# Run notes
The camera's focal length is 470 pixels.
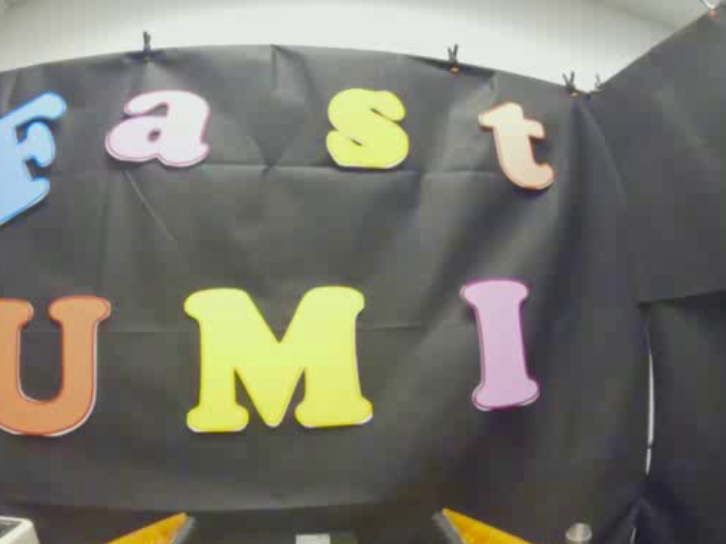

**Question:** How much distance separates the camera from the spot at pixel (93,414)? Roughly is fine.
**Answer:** 715 mm

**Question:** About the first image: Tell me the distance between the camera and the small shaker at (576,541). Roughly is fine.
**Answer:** 536 mm

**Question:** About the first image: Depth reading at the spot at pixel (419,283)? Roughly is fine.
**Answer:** 947 mm

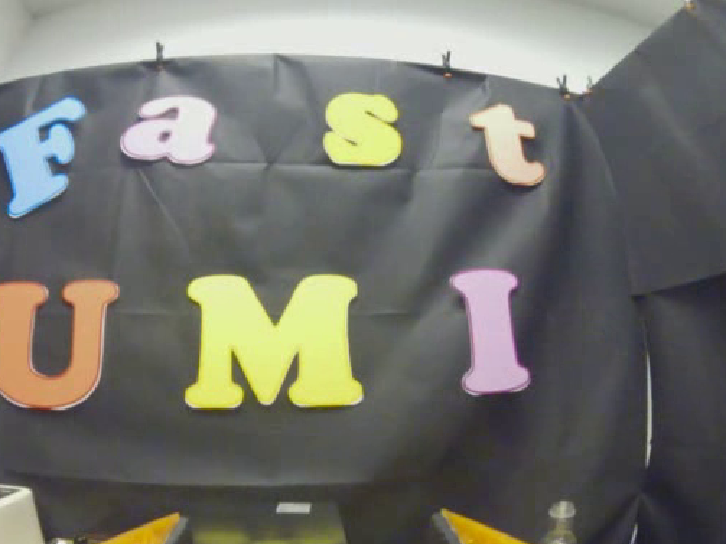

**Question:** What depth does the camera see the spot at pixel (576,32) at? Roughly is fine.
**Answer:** 1380 mm

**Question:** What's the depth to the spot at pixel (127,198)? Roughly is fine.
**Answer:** 935 mm

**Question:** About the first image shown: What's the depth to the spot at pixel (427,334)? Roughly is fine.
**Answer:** 915 mm

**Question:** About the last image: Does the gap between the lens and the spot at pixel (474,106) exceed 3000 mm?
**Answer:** Nope

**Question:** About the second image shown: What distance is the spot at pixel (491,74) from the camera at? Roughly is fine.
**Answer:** 1248 mm

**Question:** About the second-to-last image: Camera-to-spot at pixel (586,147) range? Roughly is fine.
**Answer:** 1142 mm

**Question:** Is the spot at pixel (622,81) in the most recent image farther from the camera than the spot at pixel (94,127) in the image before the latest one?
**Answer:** Yep

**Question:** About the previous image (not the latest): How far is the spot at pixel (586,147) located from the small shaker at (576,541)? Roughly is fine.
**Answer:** 1091 mm

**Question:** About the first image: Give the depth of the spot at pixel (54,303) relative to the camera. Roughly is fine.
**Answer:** 759 mm

